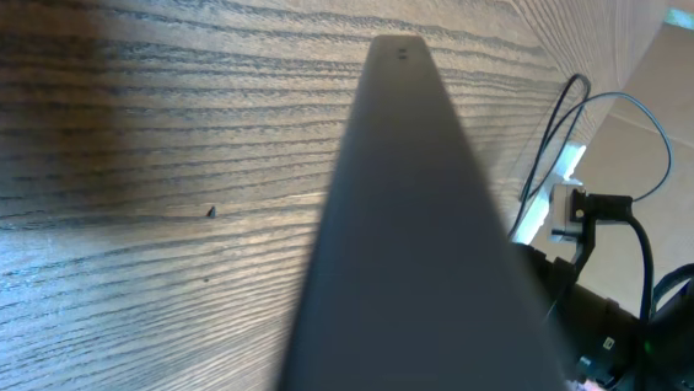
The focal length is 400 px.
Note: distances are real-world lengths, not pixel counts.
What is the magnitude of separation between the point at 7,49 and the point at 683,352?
31.6 cm

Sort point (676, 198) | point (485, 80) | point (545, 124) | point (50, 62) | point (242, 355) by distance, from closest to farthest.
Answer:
1. point (50, 62)
2. point (242, 355)
3. point (485, 80)
4. point (545, 124)
5. point (676, 198)

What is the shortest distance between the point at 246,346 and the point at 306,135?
0.112 metres

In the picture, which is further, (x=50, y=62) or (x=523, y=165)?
(x=523, y=165)

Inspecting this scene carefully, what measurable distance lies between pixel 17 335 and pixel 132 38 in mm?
82

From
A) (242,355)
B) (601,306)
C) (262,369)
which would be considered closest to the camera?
(242,355)

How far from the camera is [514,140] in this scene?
15.06 inches

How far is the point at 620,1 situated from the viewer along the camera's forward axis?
43.0 cm

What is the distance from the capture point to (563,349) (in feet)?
0.887

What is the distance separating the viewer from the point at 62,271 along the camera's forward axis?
105 mm

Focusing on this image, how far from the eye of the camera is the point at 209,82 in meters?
0.110

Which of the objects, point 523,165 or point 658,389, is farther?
point 523,165

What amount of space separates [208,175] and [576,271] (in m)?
0.274

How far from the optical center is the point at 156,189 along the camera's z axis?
0.115 meters

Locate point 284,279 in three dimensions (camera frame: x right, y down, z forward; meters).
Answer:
(-0.030, 0.040, 0.191)

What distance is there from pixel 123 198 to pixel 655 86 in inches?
42.64

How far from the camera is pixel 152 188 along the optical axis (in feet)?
0.373

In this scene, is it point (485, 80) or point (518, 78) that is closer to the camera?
point (485, 80)

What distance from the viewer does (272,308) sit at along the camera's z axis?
0.196 metres

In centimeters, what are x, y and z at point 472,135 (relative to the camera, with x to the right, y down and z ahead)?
(9.1, -4.3, 28.7)

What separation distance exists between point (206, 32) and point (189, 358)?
0.129 m

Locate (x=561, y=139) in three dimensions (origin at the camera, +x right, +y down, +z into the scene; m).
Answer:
(0.323, -0.084, 0.587)

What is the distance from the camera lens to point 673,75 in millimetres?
838
